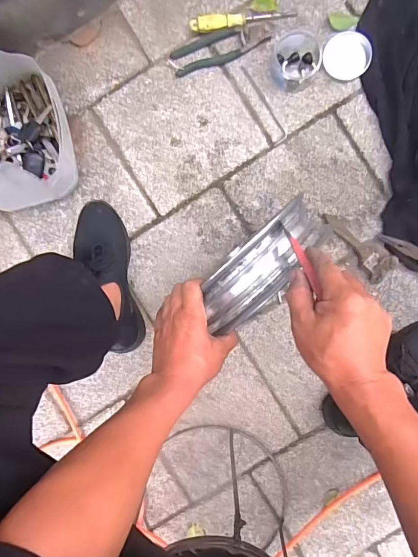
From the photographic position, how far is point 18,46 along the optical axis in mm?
700

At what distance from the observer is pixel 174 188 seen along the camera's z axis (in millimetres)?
752

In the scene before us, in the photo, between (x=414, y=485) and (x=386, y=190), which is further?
(x=386, y=190)

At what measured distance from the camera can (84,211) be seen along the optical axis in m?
0.734

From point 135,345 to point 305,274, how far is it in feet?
1.321

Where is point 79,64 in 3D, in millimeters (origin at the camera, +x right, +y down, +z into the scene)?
(-243, -404, 747)

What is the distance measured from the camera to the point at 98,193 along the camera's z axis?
2.487ft

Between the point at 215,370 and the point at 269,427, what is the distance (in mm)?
349

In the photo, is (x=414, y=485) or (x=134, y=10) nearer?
(x=414, y=485)

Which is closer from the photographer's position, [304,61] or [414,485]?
[414,485]

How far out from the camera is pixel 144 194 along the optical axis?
75.6 cm

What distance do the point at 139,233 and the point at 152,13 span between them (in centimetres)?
40.7

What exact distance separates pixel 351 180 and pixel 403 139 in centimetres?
10.6

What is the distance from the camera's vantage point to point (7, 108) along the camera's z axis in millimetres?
733

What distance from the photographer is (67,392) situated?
2.551 ft

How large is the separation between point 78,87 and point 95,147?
116mm

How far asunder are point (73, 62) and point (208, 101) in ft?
0.874

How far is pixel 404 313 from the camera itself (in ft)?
2.458

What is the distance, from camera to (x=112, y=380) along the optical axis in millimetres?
778

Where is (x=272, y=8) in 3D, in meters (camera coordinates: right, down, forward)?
(0.115, -0.489, 0.720)

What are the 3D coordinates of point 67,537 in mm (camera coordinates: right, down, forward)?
(-104, 190, 291)
